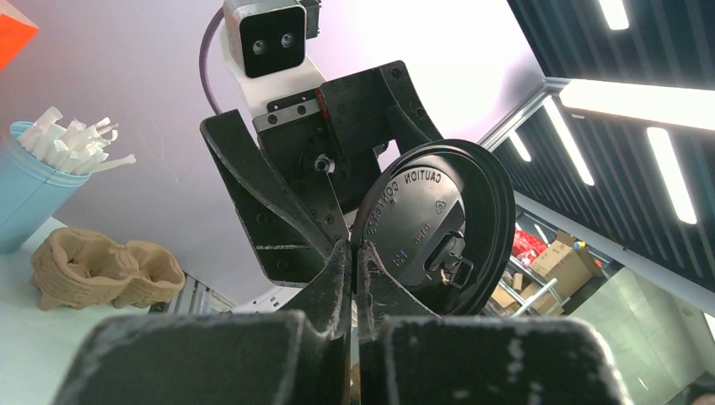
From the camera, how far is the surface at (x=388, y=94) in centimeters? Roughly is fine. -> 24
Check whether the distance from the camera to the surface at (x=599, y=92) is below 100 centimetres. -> yes
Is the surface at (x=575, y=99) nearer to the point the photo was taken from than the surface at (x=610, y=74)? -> yes
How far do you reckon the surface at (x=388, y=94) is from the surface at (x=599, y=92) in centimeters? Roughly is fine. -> 62
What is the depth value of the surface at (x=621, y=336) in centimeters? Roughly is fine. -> 372
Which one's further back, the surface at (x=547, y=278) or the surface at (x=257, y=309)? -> surface at (x=547, y=278)
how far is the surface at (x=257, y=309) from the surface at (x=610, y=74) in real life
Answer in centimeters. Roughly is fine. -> 256
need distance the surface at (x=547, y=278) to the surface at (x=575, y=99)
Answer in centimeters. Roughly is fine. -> 367
